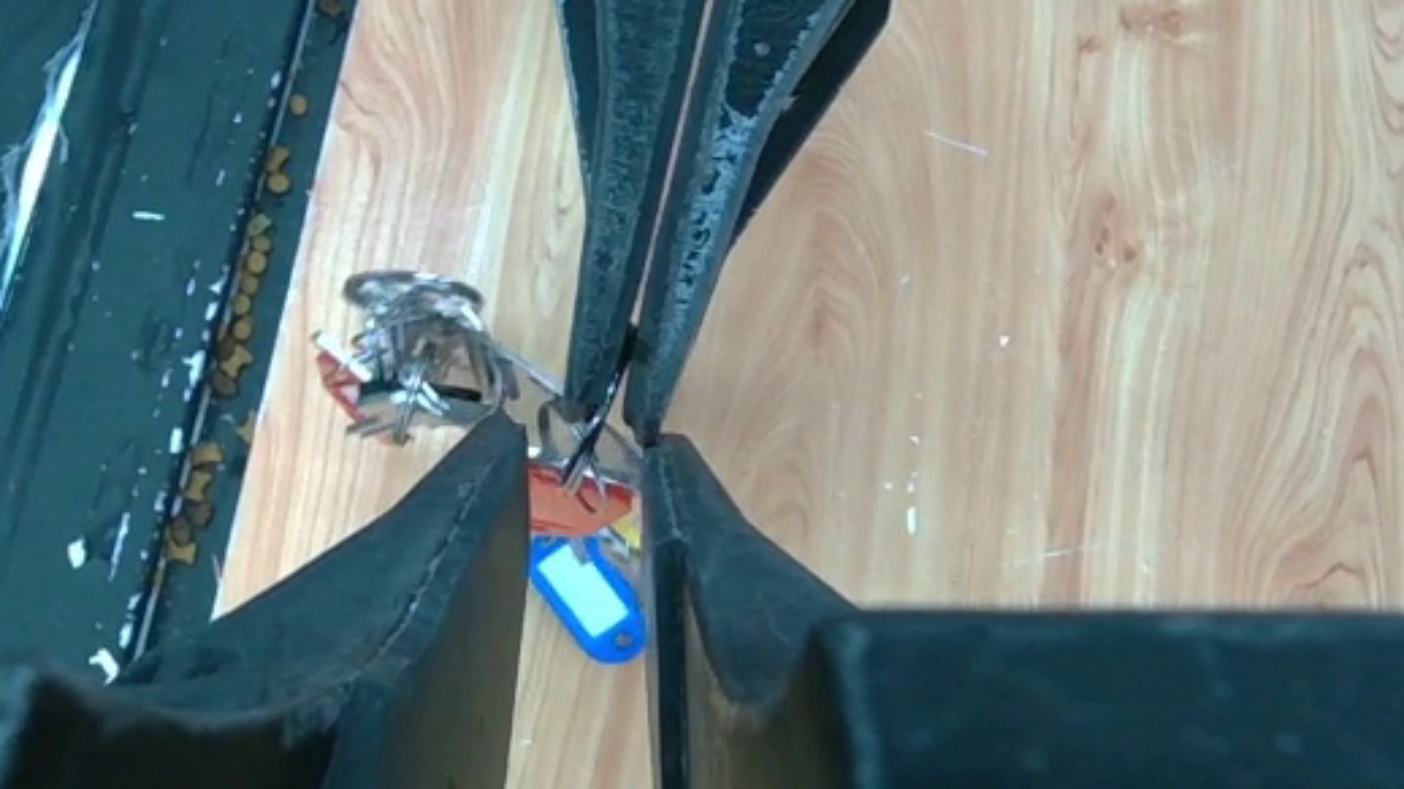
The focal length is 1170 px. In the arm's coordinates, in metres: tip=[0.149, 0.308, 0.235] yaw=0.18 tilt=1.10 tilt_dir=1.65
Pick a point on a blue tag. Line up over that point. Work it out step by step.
Blue tag: at (578, 581)
Where the gripper would land: (487, 516)
Gap right in the image ≈ 0.027 m
Gap up in the image ≈ -0.019 m
Image right, in the arm's axes = (cos(yaw), sin(yaw)) = (cos(0.18), sin(0.18)) = (0.984, 0.179)
Image up, in the arm's axes = (-sin(yaw), cos(yaw)) = (-0.179, 0.984)
Move = gap right × image right + gap up × image up = 0.027 × (0.984, 0.179) + (-0.019) × (-0.179, 0.984) = (0.030, -0.014) m
Target = tip + move = (0.149, 0.308) + (0.030, -0.014) = (0.179, 0.294) m
Distance to move = √(0.030² + (-0.014)²) = 0.033 m
Already lined up (within 0.02 m)? 0.033 ≥ 0.02, so no
